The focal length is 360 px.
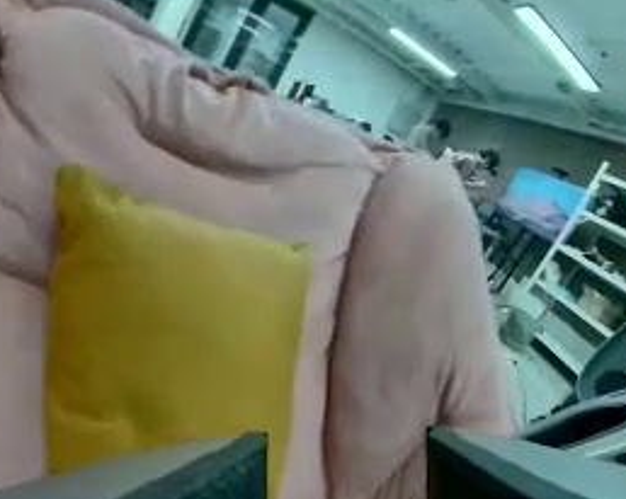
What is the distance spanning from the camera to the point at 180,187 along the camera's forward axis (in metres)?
0.276

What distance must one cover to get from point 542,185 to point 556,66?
1.420 m

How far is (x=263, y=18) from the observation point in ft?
15.788

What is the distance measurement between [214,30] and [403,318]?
5739 mm

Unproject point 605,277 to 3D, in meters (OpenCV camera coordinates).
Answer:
(2.823, 0.277, 2.921)

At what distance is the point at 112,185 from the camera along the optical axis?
247mm

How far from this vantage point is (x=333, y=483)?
338 mm

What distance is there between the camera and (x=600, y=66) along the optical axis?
2982mm

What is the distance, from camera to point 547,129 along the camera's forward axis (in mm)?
4470

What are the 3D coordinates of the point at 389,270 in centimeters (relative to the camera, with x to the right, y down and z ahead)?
(8.2, 2.2, 38.7)

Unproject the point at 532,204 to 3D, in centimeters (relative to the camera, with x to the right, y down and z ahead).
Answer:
(266.2, -55.2, 398.1)

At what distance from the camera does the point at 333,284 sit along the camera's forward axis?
1.253 ft

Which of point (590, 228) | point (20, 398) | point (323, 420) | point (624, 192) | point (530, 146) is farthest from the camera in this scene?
point (530, 146)

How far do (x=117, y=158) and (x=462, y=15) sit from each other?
4.942m

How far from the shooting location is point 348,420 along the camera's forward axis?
35.1 cm

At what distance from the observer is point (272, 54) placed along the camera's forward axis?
4.982 metres

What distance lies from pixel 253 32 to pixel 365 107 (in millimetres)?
1978

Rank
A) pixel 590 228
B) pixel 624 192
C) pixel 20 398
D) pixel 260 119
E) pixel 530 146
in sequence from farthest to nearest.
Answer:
pixel 530 146 → pixel 590 228 → pixel 624 192 → pixel 260 119 → pixel 20 398

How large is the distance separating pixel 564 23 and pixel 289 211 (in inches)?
159.70

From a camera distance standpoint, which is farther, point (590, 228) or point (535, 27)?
point (590, 228)

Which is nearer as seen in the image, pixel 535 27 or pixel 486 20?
pixel 535 27

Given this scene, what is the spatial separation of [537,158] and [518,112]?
910mm

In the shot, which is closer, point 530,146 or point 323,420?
point 323,420
